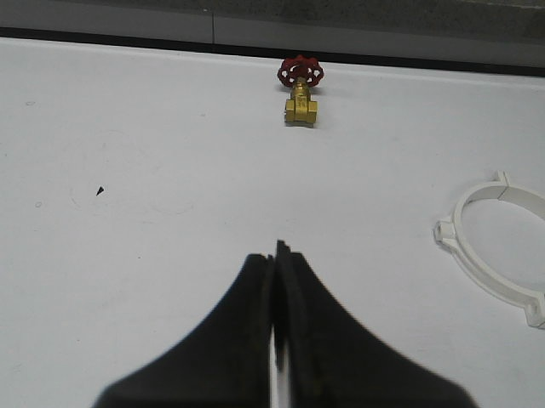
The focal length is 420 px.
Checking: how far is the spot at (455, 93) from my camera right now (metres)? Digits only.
0.515

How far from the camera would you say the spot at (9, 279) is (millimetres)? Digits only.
326

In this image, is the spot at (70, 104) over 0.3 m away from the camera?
yep

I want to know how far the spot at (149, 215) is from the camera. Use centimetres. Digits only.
37.2

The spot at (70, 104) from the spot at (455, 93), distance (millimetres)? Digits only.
446

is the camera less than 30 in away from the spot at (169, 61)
yep

